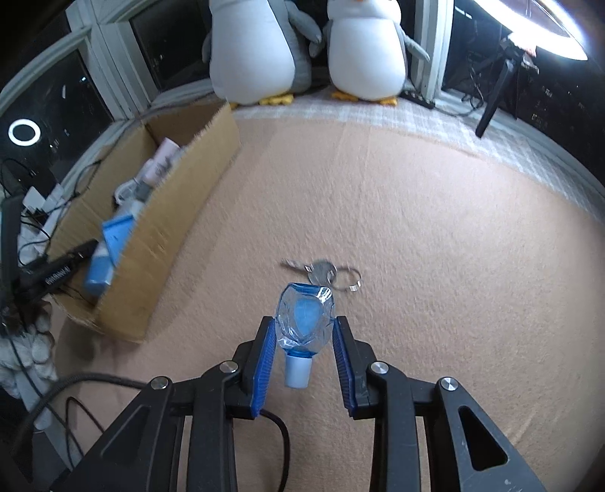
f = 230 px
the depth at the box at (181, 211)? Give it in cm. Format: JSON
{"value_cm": 18.0}
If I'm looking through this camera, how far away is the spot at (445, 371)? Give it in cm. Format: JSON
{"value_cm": 13.1}
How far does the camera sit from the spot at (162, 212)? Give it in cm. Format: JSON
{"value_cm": 15.5}
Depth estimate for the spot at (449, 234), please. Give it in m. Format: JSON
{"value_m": 0.178}
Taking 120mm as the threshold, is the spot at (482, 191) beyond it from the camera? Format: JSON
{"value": true}
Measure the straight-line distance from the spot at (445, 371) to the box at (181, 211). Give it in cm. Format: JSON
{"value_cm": 24.5}
